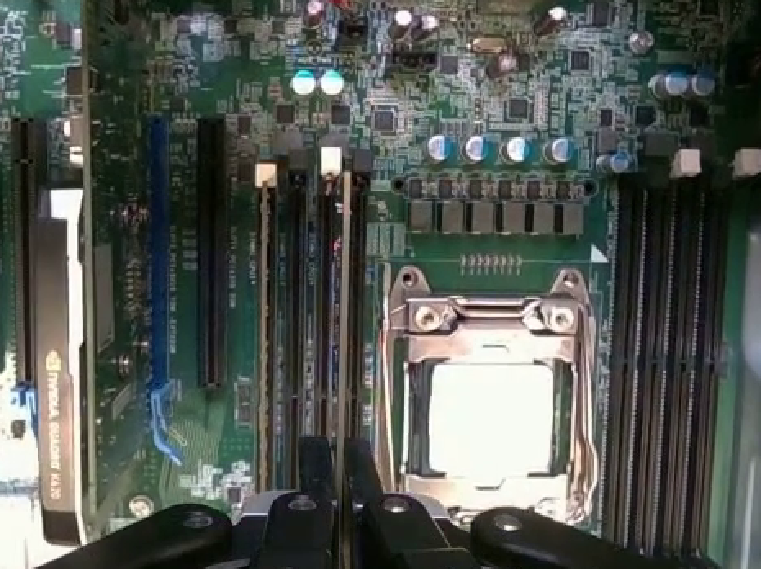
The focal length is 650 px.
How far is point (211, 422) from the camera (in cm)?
22.6
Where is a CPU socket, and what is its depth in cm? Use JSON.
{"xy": [495, 406], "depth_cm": 21.9}
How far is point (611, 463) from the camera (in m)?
0.224
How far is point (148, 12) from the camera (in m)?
0.203
